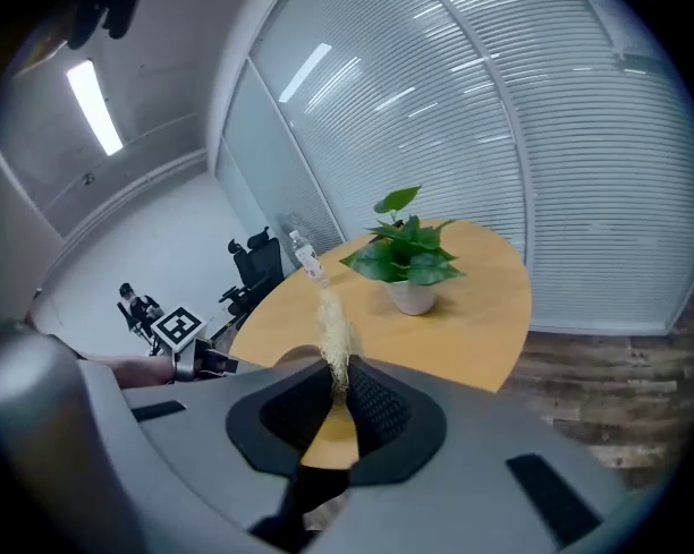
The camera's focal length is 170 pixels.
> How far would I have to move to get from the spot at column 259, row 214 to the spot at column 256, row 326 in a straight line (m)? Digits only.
1.80
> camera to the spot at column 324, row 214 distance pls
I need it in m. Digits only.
1.24
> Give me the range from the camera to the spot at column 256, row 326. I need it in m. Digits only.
0.61
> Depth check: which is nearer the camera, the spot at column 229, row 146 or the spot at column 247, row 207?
spot at column 229, row 146
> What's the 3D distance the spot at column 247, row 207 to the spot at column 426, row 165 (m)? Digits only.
2.23
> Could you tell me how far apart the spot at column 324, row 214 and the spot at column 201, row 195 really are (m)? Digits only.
2.46
